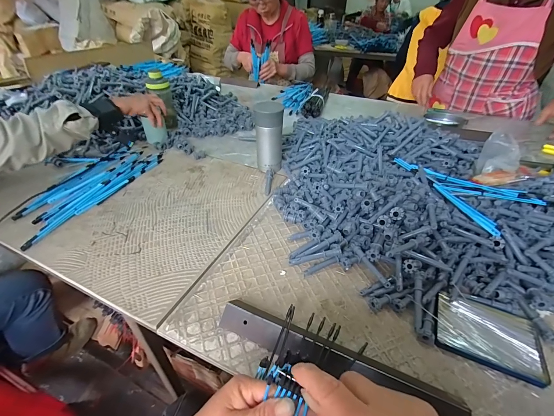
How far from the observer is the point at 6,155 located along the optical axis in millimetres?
560

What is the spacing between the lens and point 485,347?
383mm

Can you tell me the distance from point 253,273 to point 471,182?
1.686 ft

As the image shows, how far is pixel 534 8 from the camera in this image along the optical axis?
2.795 feet

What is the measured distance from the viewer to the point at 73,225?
55.8 centimetres

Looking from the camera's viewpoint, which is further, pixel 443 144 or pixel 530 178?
pixel 443 144

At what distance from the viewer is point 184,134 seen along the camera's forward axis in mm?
910

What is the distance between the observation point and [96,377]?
1.02 meters

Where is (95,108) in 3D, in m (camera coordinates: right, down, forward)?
(-0.436, -0.240, 0.665)

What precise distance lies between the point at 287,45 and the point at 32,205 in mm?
1323

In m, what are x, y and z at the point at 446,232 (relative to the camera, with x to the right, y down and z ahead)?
(0.308, 0.045, 0.503)

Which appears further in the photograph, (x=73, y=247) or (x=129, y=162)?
(x=129, y=162)

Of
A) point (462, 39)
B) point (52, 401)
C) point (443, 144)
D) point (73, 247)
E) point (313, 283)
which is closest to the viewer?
point (313, 283)

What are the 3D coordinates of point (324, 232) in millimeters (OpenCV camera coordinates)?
(90, 46, 525)

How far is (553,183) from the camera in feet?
1.82

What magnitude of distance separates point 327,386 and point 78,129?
2.401ft

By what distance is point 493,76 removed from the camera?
0.98 metres

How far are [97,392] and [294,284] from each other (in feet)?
3.40

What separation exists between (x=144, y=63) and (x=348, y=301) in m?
1.63

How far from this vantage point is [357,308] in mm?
431

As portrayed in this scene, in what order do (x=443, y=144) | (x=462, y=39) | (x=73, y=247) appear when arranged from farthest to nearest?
(x=462, y=39) → (x=443, y=144) → (x=73, y=247)

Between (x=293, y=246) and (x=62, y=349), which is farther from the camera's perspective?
(x=62, y=349)

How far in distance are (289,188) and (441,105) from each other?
90.2 cm
